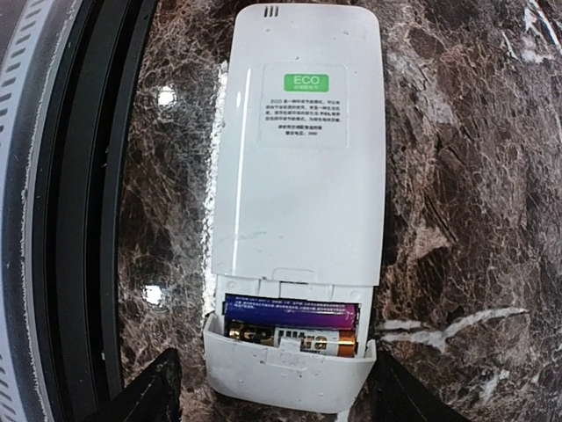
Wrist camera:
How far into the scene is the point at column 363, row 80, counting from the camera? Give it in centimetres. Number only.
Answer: 9.1
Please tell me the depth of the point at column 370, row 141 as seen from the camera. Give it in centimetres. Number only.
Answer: 9.0
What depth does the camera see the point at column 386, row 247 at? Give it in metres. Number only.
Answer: 0.104
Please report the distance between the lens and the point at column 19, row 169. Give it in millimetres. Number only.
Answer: 120
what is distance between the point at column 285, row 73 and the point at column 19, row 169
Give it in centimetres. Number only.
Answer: 14.4
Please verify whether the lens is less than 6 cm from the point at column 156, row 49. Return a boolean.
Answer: false
